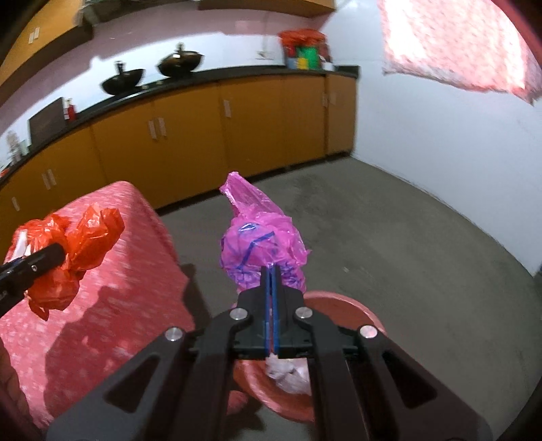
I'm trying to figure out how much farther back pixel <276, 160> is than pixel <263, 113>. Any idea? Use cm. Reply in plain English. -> Seen from the camera, pixel <276, 160> lies further off than pixel <263, 113> by about 24.2 cm.
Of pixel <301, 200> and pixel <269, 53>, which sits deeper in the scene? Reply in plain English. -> Between pixel <269, 53> and pixel <301, 200>, the one that lies farther from the camera is pixel <269, 53>.
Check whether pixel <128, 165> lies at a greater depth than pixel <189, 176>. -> No.
